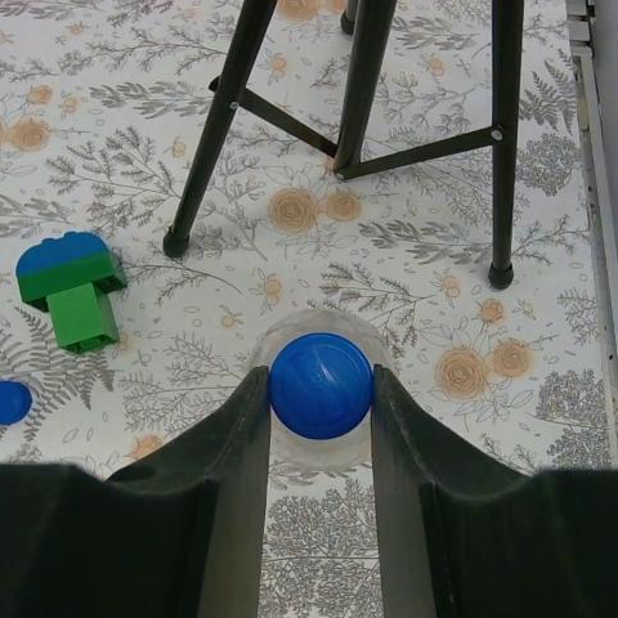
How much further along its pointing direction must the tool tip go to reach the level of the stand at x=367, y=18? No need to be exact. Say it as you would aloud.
twenty centimetres
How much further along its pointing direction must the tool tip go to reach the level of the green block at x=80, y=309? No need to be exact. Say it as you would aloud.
fourteen centimetres
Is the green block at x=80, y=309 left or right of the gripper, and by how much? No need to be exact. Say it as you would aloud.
left seventeen centimetres
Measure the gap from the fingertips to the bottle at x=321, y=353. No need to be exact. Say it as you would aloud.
two centimetres
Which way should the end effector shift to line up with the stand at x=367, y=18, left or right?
right
